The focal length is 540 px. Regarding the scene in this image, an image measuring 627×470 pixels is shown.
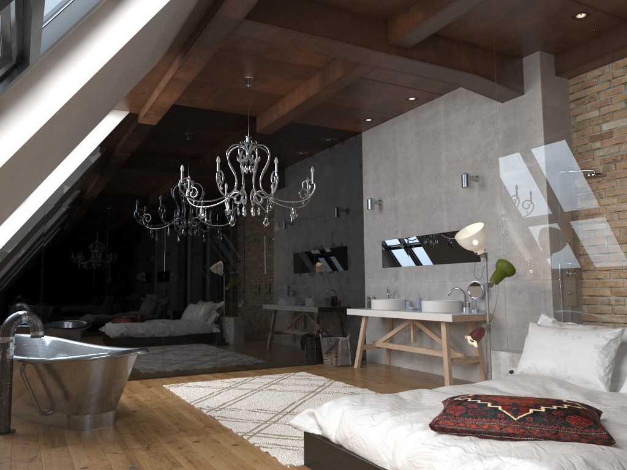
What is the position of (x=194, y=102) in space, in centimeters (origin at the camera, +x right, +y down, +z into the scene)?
(-148, -165, 676)

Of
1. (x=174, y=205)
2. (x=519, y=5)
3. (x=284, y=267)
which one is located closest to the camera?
(x=519, y=5)

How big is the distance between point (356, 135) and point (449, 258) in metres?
2.65

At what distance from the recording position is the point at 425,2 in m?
4.30

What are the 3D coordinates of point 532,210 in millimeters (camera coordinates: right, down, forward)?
(1860, -206, 4615)

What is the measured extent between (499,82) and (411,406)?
3272 mm

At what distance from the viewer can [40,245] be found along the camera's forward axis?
596 cm

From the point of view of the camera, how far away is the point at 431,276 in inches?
262

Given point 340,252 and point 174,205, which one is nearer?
point 174,205

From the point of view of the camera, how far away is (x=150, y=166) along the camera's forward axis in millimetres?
6612

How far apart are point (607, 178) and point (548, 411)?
238 centimetres

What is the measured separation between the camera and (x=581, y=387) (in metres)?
3.42

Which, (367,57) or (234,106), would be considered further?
(234,106)

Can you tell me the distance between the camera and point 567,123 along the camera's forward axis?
435 cm

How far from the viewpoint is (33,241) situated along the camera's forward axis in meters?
5.93

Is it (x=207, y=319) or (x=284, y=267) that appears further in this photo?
(x=284, y=267)

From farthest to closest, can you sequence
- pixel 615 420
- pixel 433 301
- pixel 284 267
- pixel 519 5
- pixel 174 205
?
pixel 284 267 → pixel 174 205 → pixel 433 301 → pixel 519 5 → pixel 615 420

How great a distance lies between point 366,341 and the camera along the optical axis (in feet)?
25.7

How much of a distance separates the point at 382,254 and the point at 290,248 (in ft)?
4.22

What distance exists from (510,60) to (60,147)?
3816mm

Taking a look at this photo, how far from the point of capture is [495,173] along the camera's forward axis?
582 cm

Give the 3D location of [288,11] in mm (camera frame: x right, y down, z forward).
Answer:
(-195, -1757, 4274)

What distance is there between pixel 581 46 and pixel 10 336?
492cm
